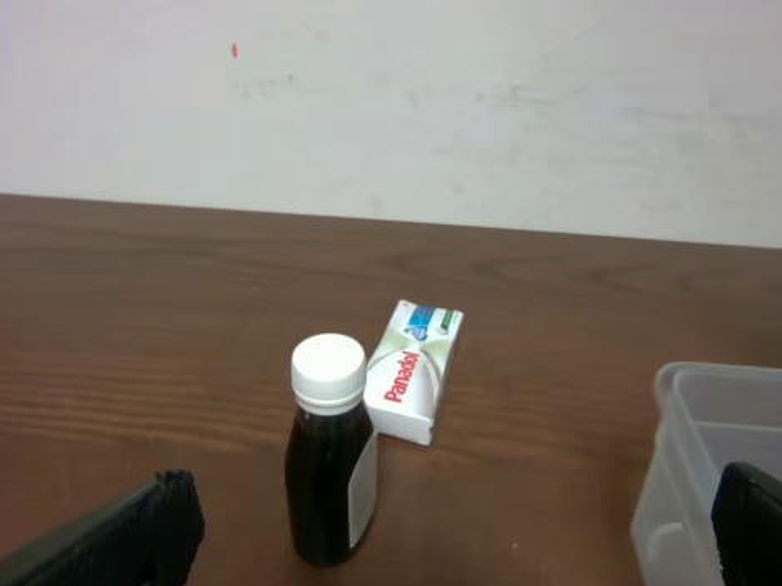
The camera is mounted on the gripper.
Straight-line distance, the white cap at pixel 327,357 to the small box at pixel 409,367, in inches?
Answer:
approximately 5.2 inches
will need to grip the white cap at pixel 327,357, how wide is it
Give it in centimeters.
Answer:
approximately 2.9 centimeters
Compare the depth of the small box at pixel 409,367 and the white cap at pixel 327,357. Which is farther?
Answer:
the small box
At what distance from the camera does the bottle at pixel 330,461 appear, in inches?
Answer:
approximately 8.8 inches
